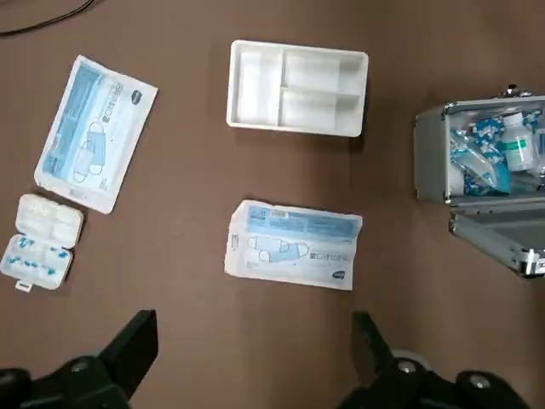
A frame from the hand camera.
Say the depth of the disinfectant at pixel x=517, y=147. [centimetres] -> about 54.3 centimeters
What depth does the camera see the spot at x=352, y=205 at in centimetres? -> about 62.2 centimeters
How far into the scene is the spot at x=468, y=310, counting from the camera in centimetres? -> about 65.2 centimeters
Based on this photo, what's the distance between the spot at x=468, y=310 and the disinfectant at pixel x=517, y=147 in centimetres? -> about 32.3 centimeters
